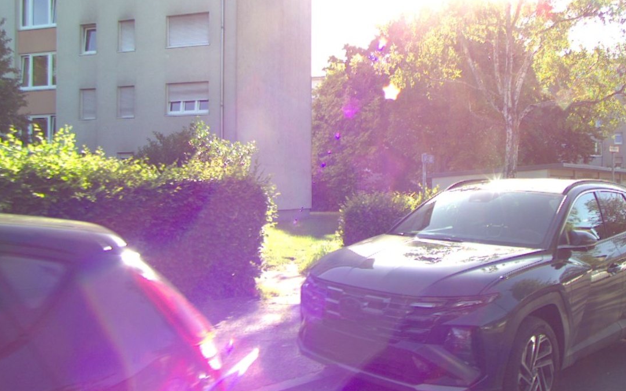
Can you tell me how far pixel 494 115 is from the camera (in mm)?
27029

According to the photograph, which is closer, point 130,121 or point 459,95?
point 130,121

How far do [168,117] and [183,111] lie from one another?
2.07ft

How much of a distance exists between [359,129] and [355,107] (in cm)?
170

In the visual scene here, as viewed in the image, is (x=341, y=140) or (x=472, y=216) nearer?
(x=472, y=216)

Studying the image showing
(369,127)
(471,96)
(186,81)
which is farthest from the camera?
(369,127)

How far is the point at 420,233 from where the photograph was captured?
4.81 meters

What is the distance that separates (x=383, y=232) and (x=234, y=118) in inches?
702

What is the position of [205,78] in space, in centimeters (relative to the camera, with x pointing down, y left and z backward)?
(-444, 420, -2248)

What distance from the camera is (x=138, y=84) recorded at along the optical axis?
23.2 meters

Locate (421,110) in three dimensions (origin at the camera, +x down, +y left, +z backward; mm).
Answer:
(-4691, -6263, -33030)

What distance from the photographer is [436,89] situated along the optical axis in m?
27.0

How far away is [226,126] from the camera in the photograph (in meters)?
22.2

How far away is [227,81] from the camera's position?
874 inches

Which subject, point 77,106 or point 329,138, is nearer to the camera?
point 77,106

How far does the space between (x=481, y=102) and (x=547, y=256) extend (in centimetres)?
2950

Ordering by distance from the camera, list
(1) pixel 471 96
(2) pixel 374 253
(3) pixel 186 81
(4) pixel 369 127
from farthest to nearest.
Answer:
(4) pixel 369 127
(1) pixel 471 96
(3) pixel 186 81
(2) pixel 374 253

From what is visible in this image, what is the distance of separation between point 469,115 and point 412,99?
326 centimetres

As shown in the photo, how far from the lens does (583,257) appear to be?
4.40 m

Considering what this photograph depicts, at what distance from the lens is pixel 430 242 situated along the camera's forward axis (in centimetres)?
438

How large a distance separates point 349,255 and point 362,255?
0.10m

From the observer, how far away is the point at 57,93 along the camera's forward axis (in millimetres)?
24334

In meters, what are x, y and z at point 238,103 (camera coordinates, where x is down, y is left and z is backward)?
(-3.45, 2.89, -22.20)
